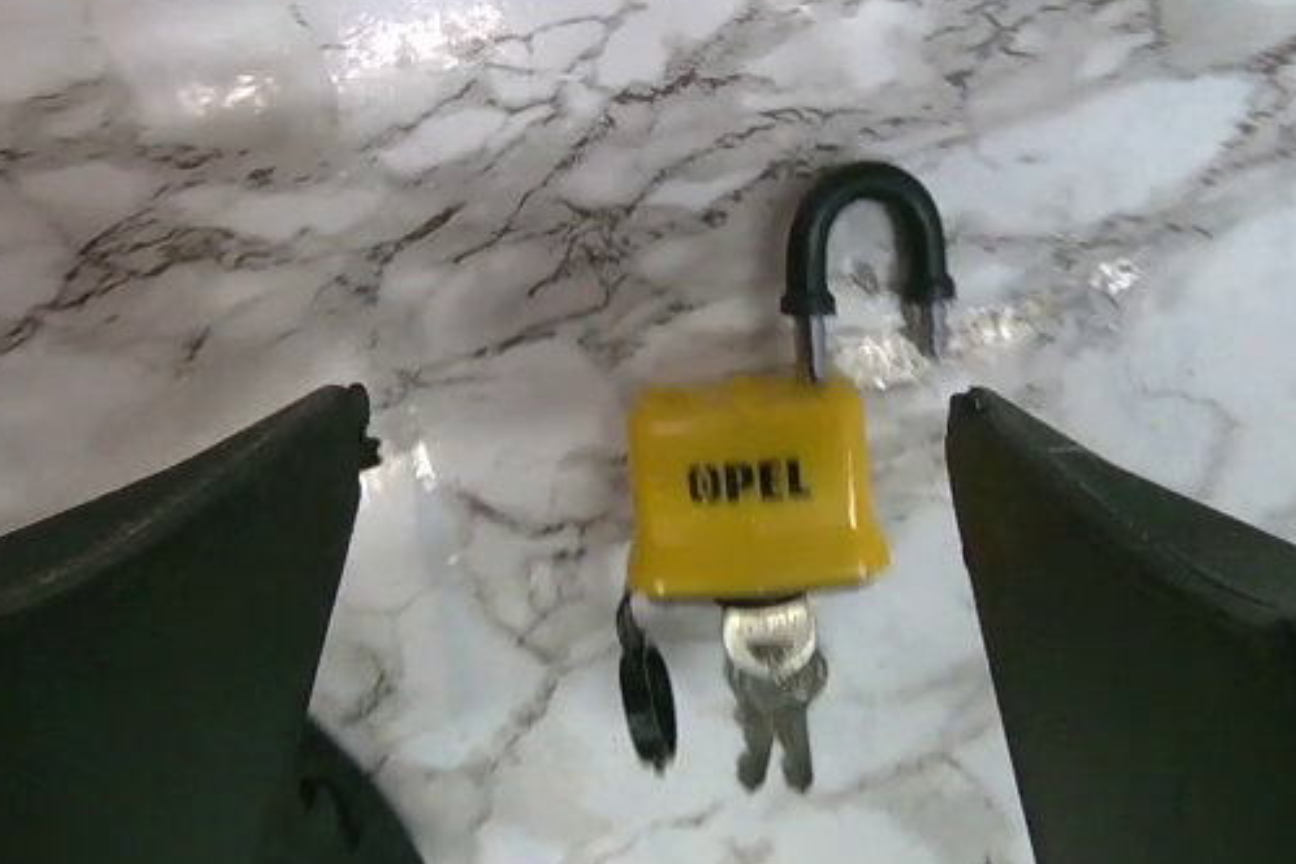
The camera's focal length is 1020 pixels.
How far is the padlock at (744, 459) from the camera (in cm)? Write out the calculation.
True size ~ 4.5 cm
Opposite edges: (630, 431), (870, 490)
Size in the image = sqrt((870 - 630)**2 + (490 - 431)**2) = 247 px
Depth = focal length * true size / size in the image = 1020 * 4.5 / 247 = 18.6 cm
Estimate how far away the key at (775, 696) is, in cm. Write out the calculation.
True size ~ 1.7 cm
Opposite edges: (735, 696), (815, 696)
Size in the image = 815 - 735 = 80 px
Depth = focal length * true size / size in the image = 1020 * 1.7 / 80 = 21.7 cm
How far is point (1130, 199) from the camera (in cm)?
20.6
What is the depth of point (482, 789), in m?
0.224
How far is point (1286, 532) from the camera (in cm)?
22.6
